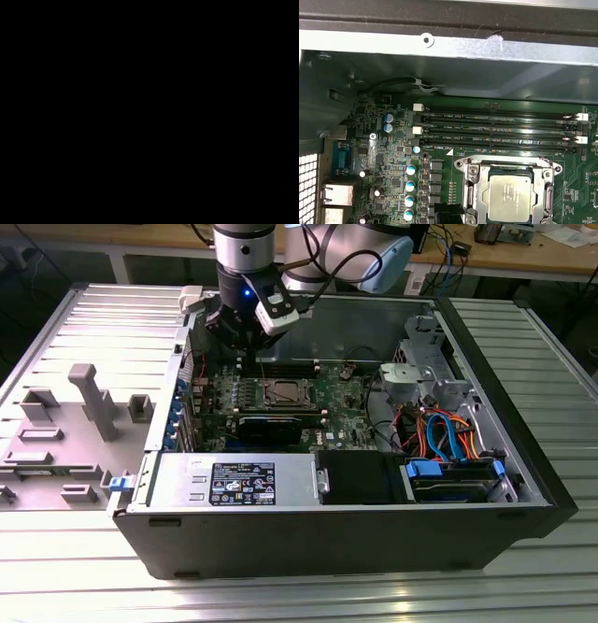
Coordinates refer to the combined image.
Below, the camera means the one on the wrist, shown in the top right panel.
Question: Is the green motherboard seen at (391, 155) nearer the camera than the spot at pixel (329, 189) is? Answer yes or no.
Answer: No.

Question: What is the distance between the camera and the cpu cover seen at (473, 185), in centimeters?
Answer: About 22.1 centimeters.

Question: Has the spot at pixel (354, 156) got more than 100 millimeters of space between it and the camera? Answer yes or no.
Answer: Yes.

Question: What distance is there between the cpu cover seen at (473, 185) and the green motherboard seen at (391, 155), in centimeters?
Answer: About 8.1 centimeters.

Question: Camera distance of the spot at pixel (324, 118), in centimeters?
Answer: About 14.2 centimeters.

